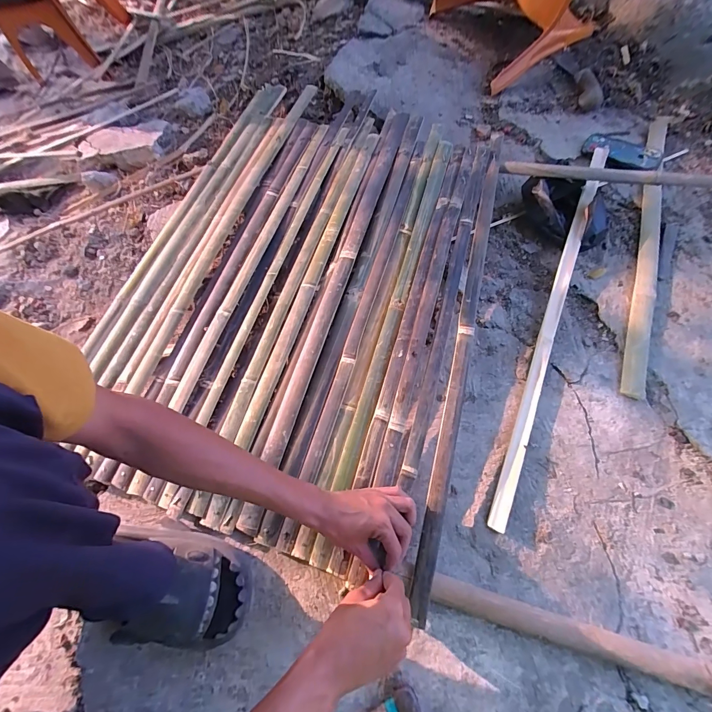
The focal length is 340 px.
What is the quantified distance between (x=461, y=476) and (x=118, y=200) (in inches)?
43.07

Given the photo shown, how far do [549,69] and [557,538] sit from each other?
1.260 metres

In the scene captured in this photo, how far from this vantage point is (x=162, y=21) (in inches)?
59.44

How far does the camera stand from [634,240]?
0.757m

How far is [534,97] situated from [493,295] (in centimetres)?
69.5

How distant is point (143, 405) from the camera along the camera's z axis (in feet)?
1.257

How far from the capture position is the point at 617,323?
2.212 feet

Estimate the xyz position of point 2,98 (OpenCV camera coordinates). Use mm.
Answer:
(-1374, -999, 1334)

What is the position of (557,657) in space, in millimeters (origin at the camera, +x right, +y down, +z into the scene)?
(275, 413, 470)

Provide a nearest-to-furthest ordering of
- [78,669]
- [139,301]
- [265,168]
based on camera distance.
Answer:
[78,669] < [139,301] < [265,168]

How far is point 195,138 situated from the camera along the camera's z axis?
1.046 meters

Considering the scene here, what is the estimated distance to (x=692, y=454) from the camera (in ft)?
1.878

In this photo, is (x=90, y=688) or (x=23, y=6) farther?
(x=23, y=6)

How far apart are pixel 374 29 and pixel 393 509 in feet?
4.252

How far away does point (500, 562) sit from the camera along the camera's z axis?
514 mm

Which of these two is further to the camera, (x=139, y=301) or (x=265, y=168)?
(x=265, y=168)

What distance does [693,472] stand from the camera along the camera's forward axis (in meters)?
0.563

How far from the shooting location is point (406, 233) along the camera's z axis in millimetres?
713

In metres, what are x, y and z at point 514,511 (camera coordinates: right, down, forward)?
(0.247, 0.243, 0.538)

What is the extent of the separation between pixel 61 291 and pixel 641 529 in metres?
1.278

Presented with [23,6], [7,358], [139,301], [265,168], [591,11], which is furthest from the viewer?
[23,6]

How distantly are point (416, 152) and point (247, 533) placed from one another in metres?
0.844

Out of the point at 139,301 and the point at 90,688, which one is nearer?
the point at 90,688
